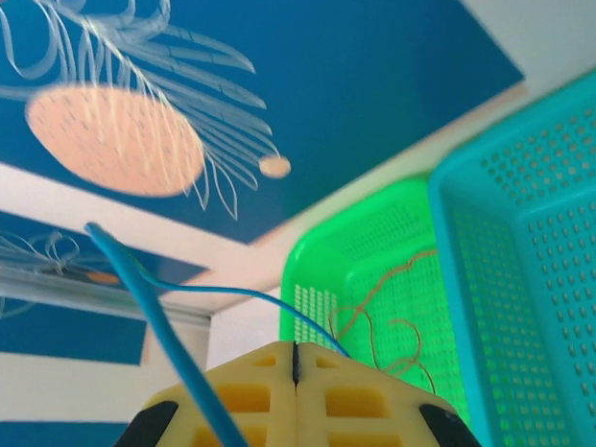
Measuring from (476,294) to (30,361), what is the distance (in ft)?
2.504

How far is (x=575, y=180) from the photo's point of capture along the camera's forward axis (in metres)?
0.355

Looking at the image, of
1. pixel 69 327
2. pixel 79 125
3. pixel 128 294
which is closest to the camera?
pixel 79 125

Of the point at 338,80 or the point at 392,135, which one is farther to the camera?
the point at 392,135

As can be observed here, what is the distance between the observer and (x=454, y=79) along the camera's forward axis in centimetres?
30.8

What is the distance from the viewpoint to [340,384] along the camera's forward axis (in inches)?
2.79

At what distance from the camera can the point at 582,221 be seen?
0.352m

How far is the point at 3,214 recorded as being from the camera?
1.674ft

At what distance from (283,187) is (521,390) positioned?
0.993 ft

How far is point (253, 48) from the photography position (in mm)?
284

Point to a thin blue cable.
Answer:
[161,323]

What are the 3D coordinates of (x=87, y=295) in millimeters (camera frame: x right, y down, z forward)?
(-436, 150, 769)

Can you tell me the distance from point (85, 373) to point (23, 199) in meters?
0.420

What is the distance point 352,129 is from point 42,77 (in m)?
0.271

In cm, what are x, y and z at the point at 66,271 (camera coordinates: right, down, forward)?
(-43.8, 9.2, 70.1)

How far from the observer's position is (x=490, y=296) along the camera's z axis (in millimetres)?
334

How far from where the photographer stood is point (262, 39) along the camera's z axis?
0.277 m

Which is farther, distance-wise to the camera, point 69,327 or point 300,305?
point 69,327
